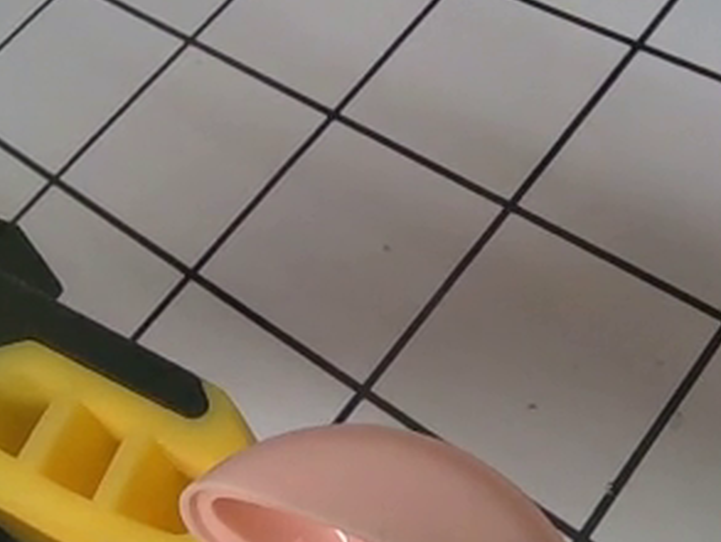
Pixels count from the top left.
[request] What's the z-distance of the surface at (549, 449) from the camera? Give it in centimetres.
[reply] 35.2cm
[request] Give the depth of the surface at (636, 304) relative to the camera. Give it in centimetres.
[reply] 37.3cm
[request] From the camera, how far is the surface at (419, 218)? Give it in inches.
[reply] 16.4in
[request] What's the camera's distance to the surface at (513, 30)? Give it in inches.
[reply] 18.0in
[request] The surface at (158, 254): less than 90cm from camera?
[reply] Yes
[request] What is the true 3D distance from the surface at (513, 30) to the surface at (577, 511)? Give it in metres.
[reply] 0.229m
